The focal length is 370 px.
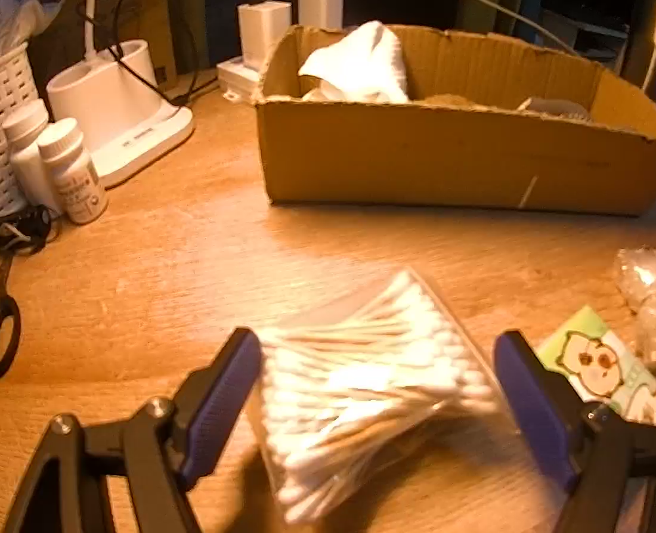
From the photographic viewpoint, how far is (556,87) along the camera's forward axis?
0.752 ft

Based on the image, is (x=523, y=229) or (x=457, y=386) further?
(x=523, y=229)

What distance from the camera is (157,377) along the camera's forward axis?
140 millimetres

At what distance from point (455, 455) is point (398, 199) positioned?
0.438ft

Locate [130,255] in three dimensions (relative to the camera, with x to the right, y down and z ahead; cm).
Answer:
(-11.1, -0.4, 18.2)

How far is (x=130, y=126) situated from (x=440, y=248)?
9.74 inches

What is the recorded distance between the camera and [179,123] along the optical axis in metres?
0.25

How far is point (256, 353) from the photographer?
0.11m

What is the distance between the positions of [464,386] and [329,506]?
0.06m

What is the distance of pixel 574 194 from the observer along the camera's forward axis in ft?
0.58

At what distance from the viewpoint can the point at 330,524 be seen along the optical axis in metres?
0.10

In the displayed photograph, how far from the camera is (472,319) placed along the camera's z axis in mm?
153

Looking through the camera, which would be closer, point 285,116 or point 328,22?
point 285,116

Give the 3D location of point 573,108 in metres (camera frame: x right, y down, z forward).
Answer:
(0.167, -0.108, 0.192)

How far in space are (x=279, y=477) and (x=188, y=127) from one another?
246 mm

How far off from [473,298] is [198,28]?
443 millimetres

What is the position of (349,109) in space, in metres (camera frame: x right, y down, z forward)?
(0.008, -0.067, 0.145)

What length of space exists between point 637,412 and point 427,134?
0.487ft

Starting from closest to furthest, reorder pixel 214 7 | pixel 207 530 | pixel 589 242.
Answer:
1. pixel 207 530
2. pixel 589 242
3. pixel 214 7

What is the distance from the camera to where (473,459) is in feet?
0.37

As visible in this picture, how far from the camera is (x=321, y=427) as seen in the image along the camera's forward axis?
9.9 cm

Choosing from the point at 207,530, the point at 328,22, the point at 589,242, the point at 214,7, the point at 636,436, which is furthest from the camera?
the point at 214,7

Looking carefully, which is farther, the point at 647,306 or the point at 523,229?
the point at 523,229
